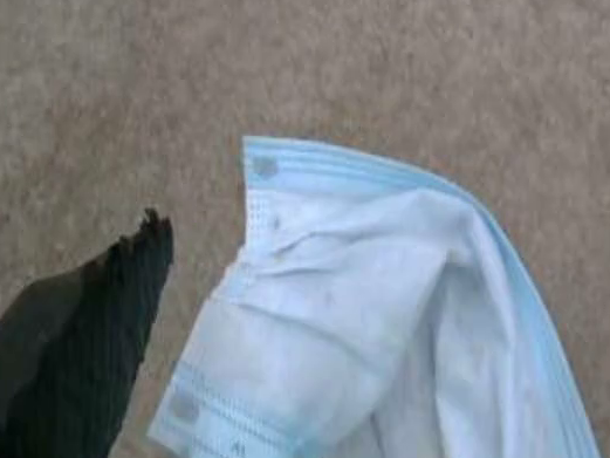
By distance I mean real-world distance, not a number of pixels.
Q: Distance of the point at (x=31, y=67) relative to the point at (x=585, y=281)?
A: 211 mm.
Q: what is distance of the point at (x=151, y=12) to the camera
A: 233 mm.
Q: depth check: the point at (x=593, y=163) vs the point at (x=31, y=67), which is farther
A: The point at (x=31, y=67).
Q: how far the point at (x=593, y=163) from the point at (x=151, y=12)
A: 173 mm.
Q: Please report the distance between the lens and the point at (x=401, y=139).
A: 204 mm.
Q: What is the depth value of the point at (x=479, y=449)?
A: 155 mm.
